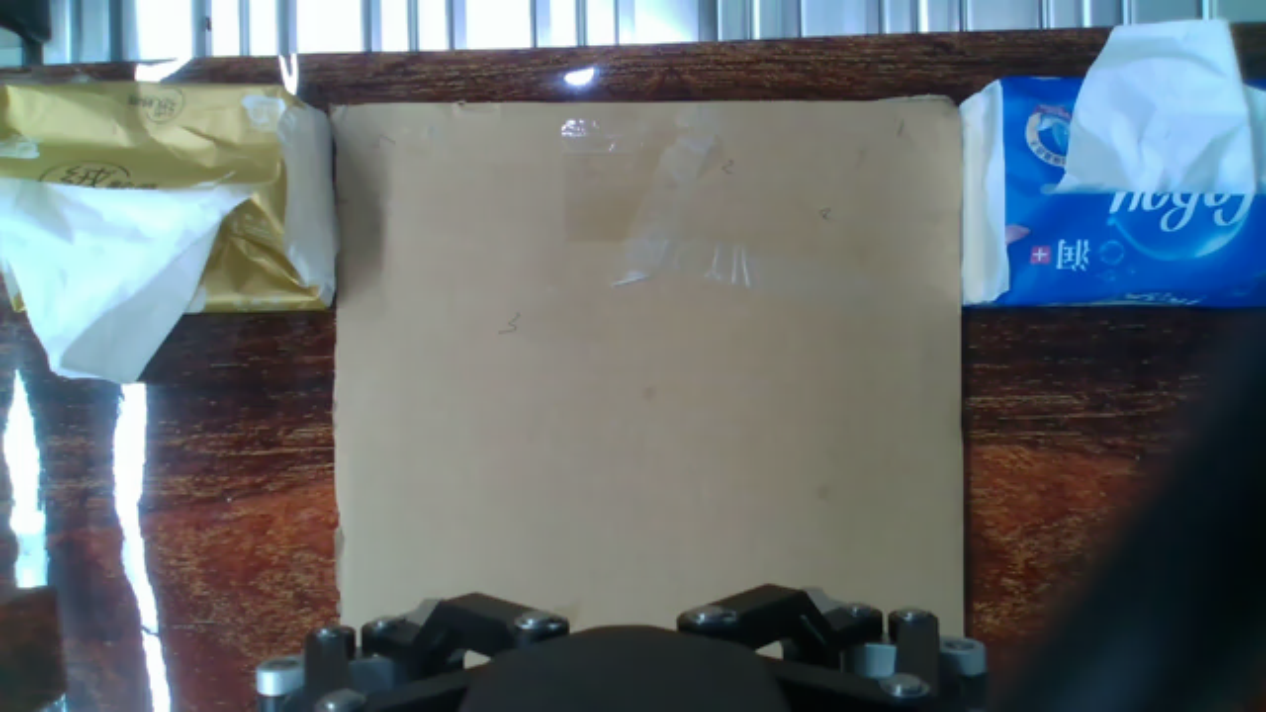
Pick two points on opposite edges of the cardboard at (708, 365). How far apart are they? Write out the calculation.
True span: about 28.7 cm
Edges: (337, 365), (958, 365)
Apparent span = 958 - 337 = 621 px
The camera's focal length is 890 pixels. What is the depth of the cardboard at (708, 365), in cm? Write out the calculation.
Depth = focal length * true span / apparent span = 890 * 28.7 / 621 = 41.1 cm
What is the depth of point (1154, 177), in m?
0.369
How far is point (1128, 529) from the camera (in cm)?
42.1
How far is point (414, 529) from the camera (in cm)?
41.0
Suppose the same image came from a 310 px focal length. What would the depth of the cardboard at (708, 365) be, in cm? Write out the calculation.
Depth = focal length * true span / apparent span = 310 * 28.7 / 621 = 14.3 cm
